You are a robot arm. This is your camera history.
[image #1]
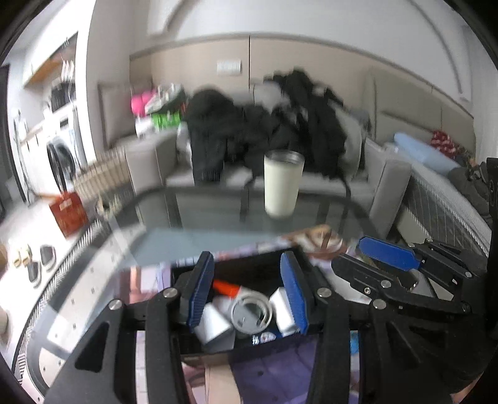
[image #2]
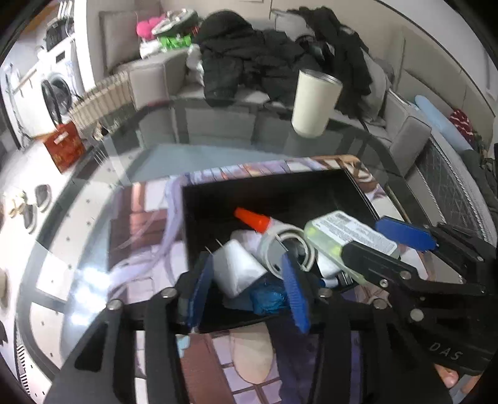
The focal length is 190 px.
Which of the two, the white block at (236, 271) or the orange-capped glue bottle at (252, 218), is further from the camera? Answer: The orange-capped glue bottle, by depth.
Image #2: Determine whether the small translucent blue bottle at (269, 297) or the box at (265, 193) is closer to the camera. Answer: The small translucent blue bottle.
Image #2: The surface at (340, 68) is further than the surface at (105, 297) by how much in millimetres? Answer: Close to 394 mm.
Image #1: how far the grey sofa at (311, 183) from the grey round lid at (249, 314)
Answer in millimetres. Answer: Looks like 670 mm.
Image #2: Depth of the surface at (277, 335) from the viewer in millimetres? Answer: I'd estimate 151 mm.
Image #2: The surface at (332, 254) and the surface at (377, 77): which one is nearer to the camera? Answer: The surface at (332, 254) is in front.
